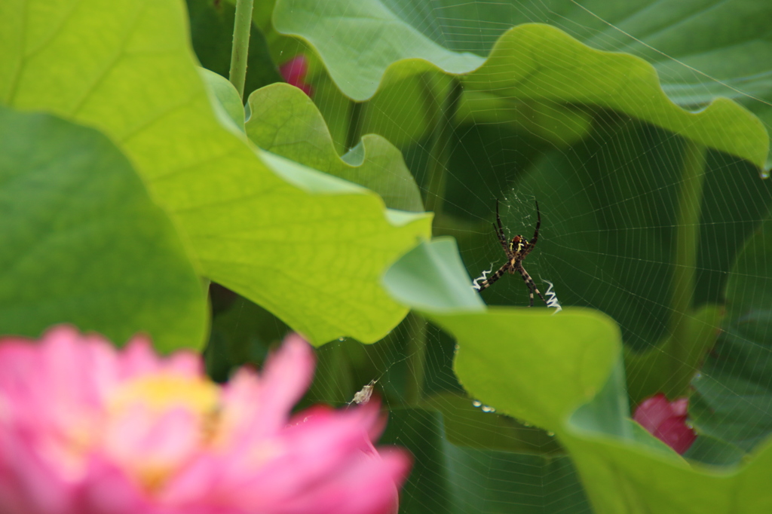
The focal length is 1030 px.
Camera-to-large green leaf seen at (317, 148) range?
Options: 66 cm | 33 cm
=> 66 cm
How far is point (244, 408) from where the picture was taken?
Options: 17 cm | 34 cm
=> 34 cm
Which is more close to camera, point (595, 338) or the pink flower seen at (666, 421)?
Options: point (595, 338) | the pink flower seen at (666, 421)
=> point (595, 338)
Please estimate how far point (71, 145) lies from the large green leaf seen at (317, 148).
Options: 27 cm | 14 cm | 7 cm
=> 27 cm
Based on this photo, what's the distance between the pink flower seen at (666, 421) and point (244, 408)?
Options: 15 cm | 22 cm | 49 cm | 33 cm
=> 49 cm
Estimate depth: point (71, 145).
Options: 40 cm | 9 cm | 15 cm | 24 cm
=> 40 cm
